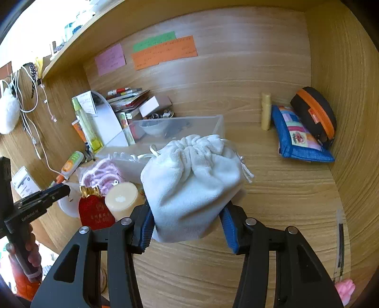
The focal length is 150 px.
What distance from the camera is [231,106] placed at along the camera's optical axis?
39.3 centimetres

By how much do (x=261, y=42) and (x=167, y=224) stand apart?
0.417 metres

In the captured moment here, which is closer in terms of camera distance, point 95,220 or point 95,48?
point 95,220

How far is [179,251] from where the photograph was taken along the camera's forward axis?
174mm

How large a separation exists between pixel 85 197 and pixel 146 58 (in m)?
0.408

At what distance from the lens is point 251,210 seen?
0.201 metres

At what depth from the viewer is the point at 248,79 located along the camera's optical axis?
1.069 feet

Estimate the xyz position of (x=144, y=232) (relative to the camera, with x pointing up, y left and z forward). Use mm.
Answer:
(-41, 23, 69)

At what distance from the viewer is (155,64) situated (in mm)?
371

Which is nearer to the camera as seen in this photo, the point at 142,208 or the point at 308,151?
the point at 142,208

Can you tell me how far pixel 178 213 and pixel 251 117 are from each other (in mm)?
396

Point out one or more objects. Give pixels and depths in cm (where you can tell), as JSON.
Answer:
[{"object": "white drawstring pouch", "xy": [194, 179], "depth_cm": 8.5}, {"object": "red charm", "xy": [94, 210], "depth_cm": 20.4}, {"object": "blue pouch", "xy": [298, 135], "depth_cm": 21.7}, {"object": "small cream bottle", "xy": [265, 111], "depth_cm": 31.7}, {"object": "black-orange case", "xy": [315, 114]}]

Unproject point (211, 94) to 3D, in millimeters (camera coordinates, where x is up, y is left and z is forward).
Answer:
(179, -71, 390)

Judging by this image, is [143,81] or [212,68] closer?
[212,68]

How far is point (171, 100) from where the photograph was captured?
1.434 feet

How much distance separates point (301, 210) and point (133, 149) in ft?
1.428

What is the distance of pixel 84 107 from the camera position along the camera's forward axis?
366mm

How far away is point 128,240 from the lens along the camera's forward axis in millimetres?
63
